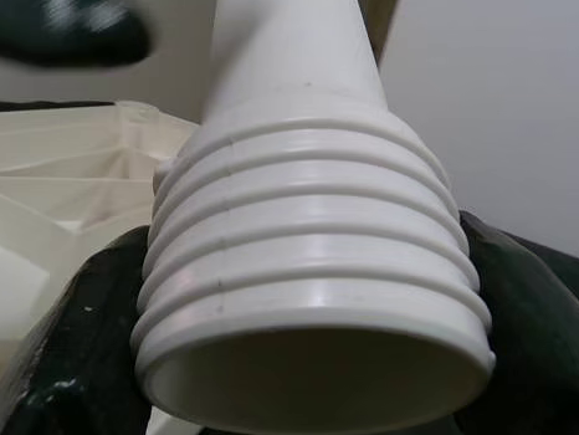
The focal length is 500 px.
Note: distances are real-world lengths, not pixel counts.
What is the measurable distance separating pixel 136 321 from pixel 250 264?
0.020m

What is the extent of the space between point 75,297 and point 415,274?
44 millimetres

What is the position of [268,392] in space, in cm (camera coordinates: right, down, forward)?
(-0.3, 2.6, 7.5)

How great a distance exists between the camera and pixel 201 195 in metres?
0.065

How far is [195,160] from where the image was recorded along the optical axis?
70 millimetres

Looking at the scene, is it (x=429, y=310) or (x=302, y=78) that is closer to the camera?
(x=429, y=310)

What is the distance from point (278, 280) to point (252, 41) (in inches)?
2.29

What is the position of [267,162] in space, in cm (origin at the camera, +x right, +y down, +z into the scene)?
(-0.3, -0.7, 6.3)

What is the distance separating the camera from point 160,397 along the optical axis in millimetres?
67

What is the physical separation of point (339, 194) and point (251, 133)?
15mm

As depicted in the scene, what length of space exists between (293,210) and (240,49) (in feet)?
0.166

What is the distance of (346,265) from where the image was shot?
0.180ft

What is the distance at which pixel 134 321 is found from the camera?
66 mm

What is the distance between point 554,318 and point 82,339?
0.187 ft

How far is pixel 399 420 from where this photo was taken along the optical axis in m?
0.073

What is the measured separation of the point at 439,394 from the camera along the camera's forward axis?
0.069m

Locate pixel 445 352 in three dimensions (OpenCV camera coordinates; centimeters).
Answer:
(1.9, 1.7, 6.5)

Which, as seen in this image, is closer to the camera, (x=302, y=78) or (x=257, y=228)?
(x=257, y=228)

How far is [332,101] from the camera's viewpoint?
0.224 ft

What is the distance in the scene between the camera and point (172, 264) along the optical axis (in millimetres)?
62
